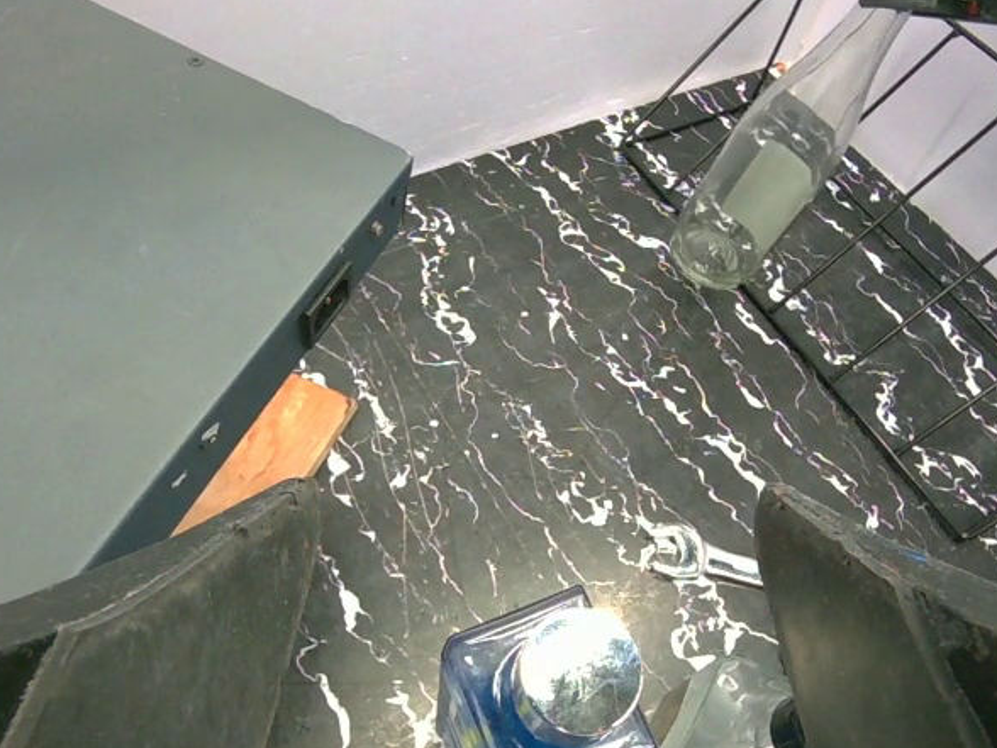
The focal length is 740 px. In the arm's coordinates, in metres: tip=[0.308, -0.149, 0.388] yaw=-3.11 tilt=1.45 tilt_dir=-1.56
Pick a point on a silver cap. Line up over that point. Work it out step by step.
Silver cap: at (577, 665)
Spot straight below the gripper: (489, 632)
Error right in the picture ≈ 0.021 m
Error up in the picture ≈ -0.018 m
Picture right, in the arm's axes = (cos(yaw), sin(yaw)) = (cos(-3.11), sin(-3.11)) = (-1.000, -0.032)
Picture up, in the arm's axes = (-sin(yaw), cos(yaw)) = (0.032, -1.000)
Move = error right · picture right + error up · picture up = 0.021 · (-1.000, -0.032) + (-0.018) · (0.032, -1.000) = (-0.022, 0.017) m
New position = tip + move = (0.308, -0.149) + (-0.022, 0.017) = (0.286, -0.132) m
Distance to move = √((-0.022)² + 0.017²) = 0.028 m
Lined up before moving (within 0.02 m)? 0.028 ≥ 0.02, so no
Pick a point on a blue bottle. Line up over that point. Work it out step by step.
Blue bottle: at (546, 740)
Spot straight below the gripper: (489, 632)
Error right in the picture ≈ 0.016 m
Error up in the picture ≈ -0.033 m
Picture right, in the arm's axes = (cos(yaw), sin(yaw)) = (cos(-3.11), sin(-3.11)) = (-1.000, -0.032)
Picture up, in the arm's axes = (-sin(yaw), cos(yaw)) = (0.032, -1.000)
Move = error right · picture right + error up · picture up = 0.016 · (-1.000, -0.032) + (-0.033) · (0.032, -1.000) = (-0.017, 0.032) m
New position = tip + move = (0.308, -0.149) + (-0.017, 0.032) = (0.291, -0.117) m
Distance to move = √((-0.017)² + 0.032²) = 0.036 m
Lined up before moving (within 0.02 m)? 0.036 ≥ 0.02, so no
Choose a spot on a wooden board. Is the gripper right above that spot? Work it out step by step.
Wooden board: at (297, 428)
Spot straight below the gripper: (489, 632)
Error right in the picture ≈ -0.129 m
Error up in the picture ≈ 0.220 m
Picture right, in the arm's axes = (cos(yaw), sin(yaw)) = (cos(-3.11), sin(-3.11)) = (-1.000, -0.032)
Picture up, in the arm's axes = (-sin(yaw), cos(yaw)) = (0.032, -1.000)
Move = error right · picture right + error up · picture up = -0.129 · (-1.000, -0.032) + 0.220 · (0.032, -1.000) = (0.136, -0.216) m
New position = tip + move = (0.308, -0.149) + (0.136, -0.216) = (0.444, -0.365) m
Distance to move = √(0.136² + (-0.216)²) = 0.255 m
Lined up (within 0.02 m)? 0.255 ≥ 0.02, so no
